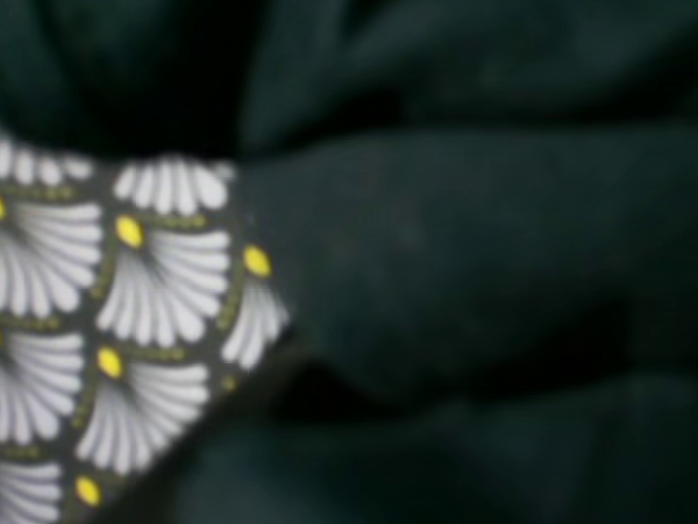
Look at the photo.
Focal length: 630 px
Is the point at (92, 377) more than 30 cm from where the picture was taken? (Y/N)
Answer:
N
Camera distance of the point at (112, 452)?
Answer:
13.8 cm
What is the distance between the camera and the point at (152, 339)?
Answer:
13.4 cm
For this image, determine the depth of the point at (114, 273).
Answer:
13.6 cm
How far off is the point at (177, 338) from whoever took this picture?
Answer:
13.2 cm
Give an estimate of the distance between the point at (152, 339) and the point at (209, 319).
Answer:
1.3 cm
